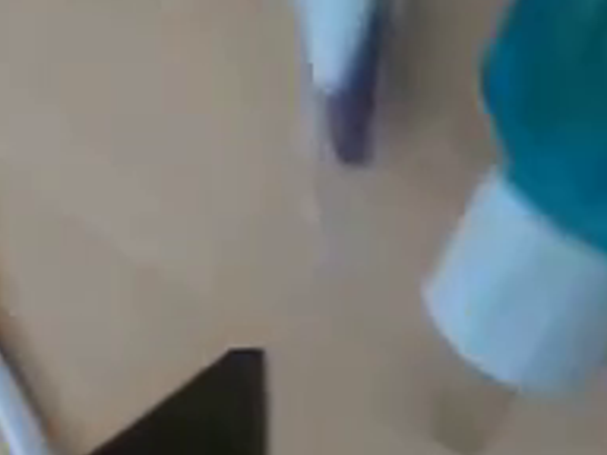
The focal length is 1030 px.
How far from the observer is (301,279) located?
0.470 feet

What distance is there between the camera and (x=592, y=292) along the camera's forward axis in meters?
0.107

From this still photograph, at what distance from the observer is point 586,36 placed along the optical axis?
89 mm

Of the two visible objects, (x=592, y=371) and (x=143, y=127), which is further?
(x=143, y=127)

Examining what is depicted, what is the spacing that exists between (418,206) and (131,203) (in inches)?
1.76

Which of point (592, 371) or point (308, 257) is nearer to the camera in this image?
point (592, 371)

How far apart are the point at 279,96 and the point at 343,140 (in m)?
0.011

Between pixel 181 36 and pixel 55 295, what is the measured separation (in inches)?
2.02

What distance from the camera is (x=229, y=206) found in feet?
0.473

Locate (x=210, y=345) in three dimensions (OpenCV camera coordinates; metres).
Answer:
(-0.014, 0.018, 0.155)

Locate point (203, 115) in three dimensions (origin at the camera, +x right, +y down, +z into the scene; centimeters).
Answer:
(-1.3, -1.5, 14.0)

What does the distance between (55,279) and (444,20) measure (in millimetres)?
78

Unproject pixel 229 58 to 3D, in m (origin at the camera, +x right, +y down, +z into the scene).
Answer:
(-0.010, -0.022, 0.135)

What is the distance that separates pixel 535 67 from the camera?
0.093m

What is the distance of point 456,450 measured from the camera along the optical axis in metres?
0.142

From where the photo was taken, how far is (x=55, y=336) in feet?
0.554

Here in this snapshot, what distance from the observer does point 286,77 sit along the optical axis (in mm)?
133

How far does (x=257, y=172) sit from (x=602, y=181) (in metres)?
0.058

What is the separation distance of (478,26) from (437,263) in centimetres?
3.1

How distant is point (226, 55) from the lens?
13.5 centimetres
